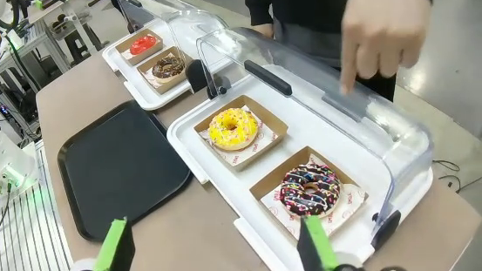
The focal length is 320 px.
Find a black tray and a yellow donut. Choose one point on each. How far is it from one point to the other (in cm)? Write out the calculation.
Black tray: pixel (120, 166), depth ≈ 65.9 cm
Yellow donut: pixel (233, 129), depth ≈ 60.4 cm
Difference across the image ≈ 24.9 cm
Depth difference = 65.9 − 60.4 = 5.5 cm
Distance = √(difference across the image² + depth difference²) = √(24.9² + 5.5²) = 25.5 cm
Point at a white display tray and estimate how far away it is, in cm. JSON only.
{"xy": [308, 130], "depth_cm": 57.0}
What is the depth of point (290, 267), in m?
0.402
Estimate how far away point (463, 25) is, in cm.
179.0
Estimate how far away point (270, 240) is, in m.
0.442
